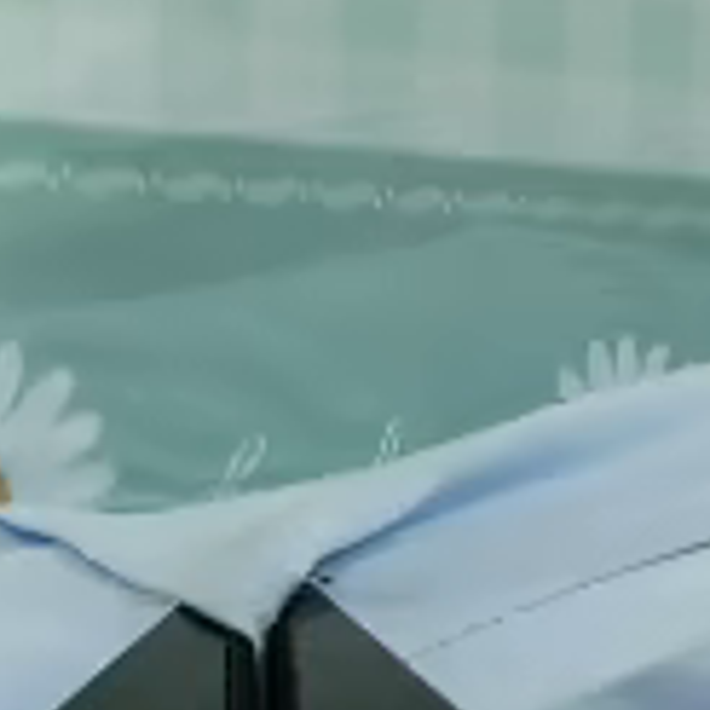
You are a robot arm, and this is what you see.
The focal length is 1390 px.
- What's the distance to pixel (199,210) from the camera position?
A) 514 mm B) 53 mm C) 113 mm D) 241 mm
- A
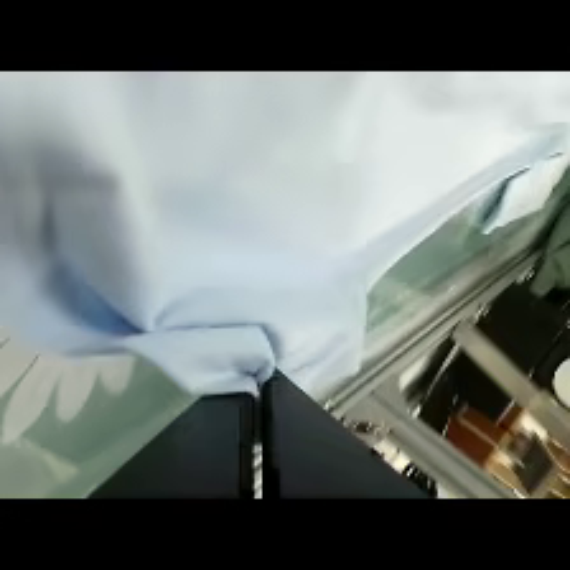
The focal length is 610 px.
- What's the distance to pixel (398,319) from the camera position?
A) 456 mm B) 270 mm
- A
